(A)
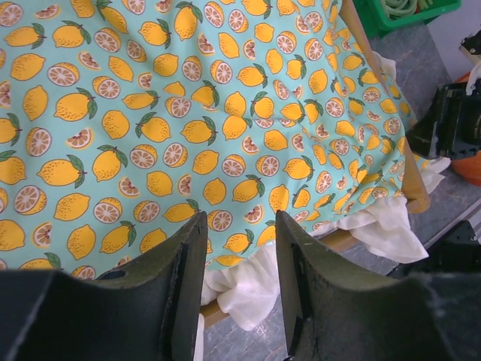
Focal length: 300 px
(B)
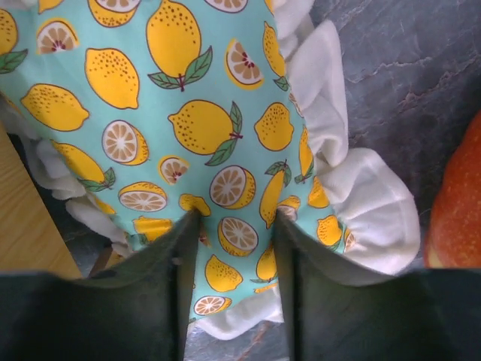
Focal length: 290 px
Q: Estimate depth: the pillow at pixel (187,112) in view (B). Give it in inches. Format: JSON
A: {"answer_in": 4.6}
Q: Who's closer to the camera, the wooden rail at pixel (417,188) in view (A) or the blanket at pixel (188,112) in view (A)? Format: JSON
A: {"answer": "blanket"}
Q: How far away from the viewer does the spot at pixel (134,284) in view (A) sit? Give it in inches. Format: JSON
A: {"answer_in": 2.4}
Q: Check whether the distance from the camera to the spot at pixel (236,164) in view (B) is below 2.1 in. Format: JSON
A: {"answer": false}
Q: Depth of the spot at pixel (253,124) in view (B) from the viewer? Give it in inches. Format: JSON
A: {"answer_in": 4.9}
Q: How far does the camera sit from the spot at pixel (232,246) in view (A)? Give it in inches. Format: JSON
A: {"answer_in": 9.1}
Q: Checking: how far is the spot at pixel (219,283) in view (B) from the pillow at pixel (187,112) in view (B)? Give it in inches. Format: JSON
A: {"answer_in": 3.3}
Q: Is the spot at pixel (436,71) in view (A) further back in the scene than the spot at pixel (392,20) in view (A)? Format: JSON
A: {"answer": true}
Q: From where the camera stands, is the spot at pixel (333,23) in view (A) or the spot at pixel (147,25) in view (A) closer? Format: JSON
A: {"answer": "spot at pixel (147,25) in view (A)"}
